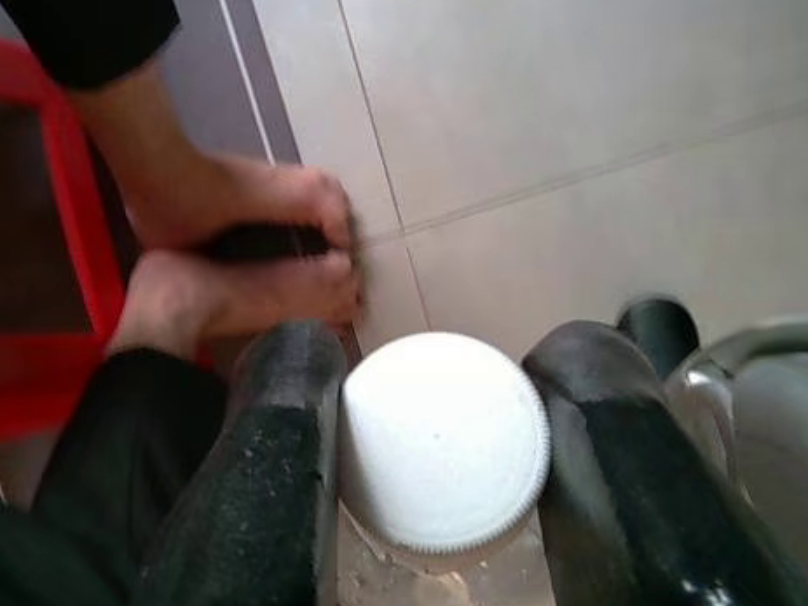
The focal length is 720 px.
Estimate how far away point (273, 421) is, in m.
0.071
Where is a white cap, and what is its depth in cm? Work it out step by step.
Location: (444, 449)
Opposite edges: (444, 334), (444, 554)
Span in pixels = 554 - 334 = 220 px
Actual span ≈ 2.8 cm
Depth = focal length · actual span / span in pixels = 720 · 2.8 / 220 = 9.2 cm
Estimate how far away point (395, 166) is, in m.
0.653
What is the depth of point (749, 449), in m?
0.238
